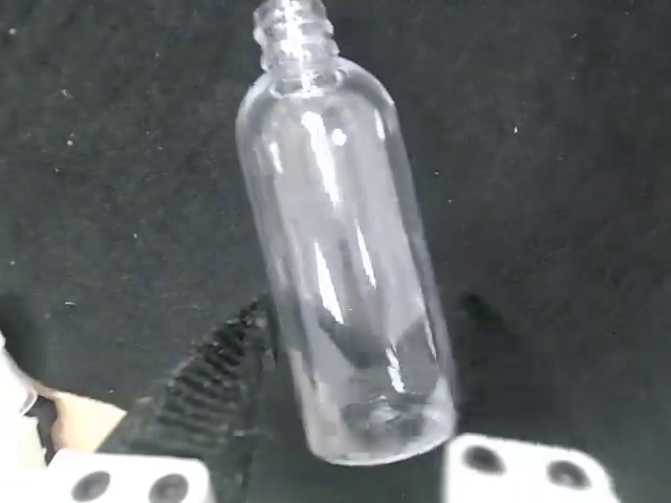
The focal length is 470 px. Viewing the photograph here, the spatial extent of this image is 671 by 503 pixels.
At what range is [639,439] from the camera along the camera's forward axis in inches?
7.69

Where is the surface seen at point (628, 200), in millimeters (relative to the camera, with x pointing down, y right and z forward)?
(-15, 99, 159)

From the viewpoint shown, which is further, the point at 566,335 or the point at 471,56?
the point at 566,335

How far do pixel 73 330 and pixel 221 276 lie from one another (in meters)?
0.055

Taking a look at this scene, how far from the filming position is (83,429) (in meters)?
0.181

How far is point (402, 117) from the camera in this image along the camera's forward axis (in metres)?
0.146

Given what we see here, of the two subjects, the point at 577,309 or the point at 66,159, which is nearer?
the point at 66,159

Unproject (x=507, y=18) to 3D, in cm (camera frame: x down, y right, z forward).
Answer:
(-6.6, 5.1, 13.8)

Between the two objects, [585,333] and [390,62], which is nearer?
[390,62]

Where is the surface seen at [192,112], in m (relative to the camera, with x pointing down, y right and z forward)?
(-0.040, -0.041, 0.141)

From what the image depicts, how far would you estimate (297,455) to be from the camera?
0.625 ft

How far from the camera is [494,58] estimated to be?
14.1cm

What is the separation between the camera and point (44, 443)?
0.182 m

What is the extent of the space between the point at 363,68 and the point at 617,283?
117mm

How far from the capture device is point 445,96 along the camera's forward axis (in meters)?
0.144

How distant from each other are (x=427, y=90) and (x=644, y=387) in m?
0.145

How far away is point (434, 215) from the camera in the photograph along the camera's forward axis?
157 millimetres

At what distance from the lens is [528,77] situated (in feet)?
0.471

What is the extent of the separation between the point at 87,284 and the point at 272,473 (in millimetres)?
104

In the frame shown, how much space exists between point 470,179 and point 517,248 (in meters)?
0.031

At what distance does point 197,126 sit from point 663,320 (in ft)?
0.583
